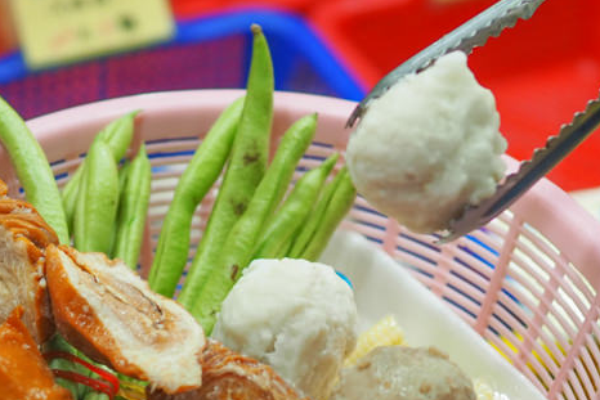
Operator: Estimate the distance between the camera and the blue plastic basket at (125, 75). No need to be exact.
Robot: 722 mm
Operator: Estimate the distance between the camera and the green bean at (237, 169). No need to be exact.
Robot: 524 mm
Operator: What width must the gripper clear to close on the green bean at (237, 169)? No need to be exact.
Robot: 11 mm
Operator: Distance of the green bean at (237, 169) relative to the blue plastic basket at (125, 75)? No need to be exact.
Robot: 213 mm
